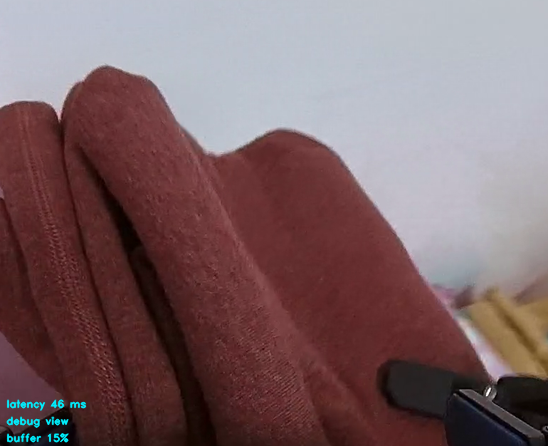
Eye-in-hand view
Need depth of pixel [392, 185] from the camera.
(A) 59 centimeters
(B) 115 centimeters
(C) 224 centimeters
(A)
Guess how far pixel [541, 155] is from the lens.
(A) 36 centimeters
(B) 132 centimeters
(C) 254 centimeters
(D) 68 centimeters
(D)
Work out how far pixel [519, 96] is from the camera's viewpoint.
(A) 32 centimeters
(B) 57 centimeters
(B)
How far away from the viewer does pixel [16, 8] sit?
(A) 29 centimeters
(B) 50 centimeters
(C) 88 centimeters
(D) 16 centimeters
(A)
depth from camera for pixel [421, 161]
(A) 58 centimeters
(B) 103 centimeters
(A)
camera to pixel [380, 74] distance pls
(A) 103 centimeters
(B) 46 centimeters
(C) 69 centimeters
(B)
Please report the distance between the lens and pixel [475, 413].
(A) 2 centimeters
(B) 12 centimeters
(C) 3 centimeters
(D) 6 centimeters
(B)
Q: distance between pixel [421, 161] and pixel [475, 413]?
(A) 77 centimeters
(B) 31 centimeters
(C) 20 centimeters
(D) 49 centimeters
(D)
